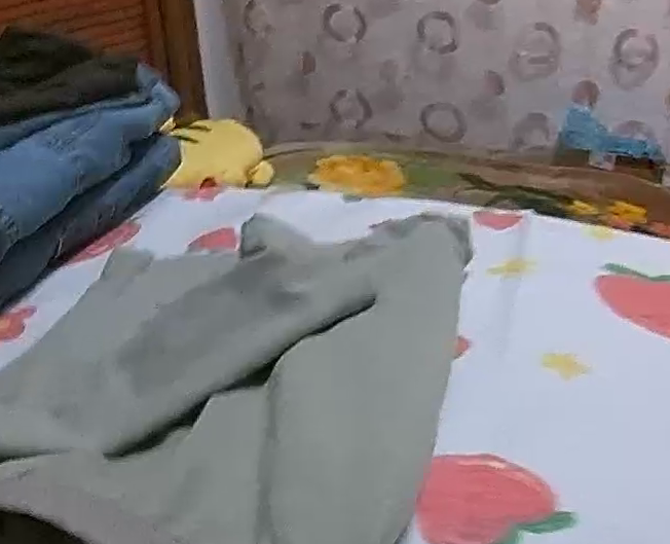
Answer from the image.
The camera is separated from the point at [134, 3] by 1.28 m.
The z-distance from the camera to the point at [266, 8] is 2.29 m.
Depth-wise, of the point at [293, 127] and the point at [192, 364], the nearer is the point at [192, 364].
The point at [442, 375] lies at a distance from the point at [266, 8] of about 2.28 m.
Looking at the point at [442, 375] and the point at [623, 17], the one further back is the point at [623, 17].
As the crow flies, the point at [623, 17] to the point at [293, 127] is 1.25 m.
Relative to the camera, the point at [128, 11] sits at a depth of 1.27 m.
